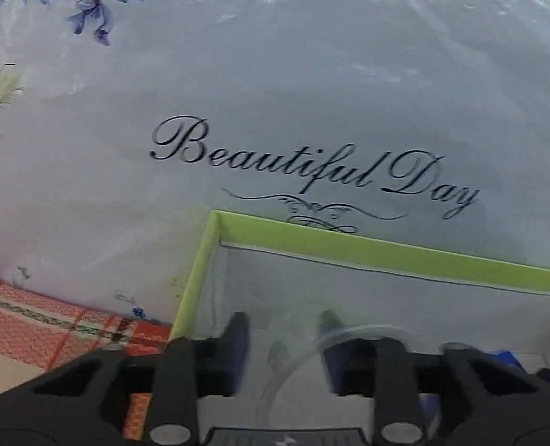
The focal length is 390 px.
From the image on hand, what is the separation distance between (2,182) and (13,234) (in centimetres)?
4.1

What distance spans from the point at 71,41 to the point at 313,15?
114 millimetres

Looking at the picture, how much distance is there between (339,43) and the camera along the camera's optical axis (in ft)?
0.509

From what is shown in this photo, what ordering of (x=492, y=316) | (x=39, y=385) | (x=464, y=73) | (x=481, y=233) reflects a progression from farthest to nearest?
1. (x=492, y=316)
2. (x=481, y=233)
3. (x=464, y=73)
4. (x=39, y=385)

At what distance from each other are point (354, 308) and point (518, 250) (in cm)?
11.0

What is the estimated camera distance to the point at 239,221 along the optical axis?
0.205 meters

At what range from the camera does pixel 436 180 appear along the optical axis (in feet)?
0.615

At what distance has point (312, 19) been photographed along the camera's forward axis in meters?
0.150

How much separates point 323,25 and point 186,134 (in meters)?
0.081

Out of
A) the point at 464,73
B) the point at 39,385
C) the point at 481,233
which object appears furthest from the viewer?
the point at 481,233

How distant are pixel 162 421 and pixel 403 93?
0.161 meters

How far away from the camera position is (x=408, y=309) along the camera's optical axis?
22.7 cm

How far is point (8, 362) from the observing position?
19.5 centimetres

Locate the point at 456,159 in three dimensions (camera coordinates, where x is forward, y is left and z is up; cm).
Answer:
(18.1, -9.1, 3.2)

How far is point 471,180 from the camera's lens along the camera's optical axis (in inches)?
7.34

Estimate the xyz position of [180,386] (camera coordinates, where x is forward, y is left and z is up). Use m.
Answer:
(0.077, 0.020, -0.035)

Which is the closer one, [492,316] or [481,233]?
[481,233]

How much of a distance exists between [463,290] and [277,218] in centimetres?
12.2

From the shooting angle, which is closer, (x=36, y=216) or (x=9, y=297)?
(x=36, y=216)

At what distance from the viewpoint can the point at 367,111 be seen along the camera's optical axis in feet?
0.562

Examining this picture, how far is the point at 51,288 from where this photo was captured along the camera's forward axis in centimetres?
25.2

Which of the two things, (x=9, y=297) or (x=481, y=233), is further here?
(x=9, y=297)

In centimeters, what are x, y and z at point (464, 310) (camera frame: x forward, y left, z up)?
(22.5, -12.0, -5.6)
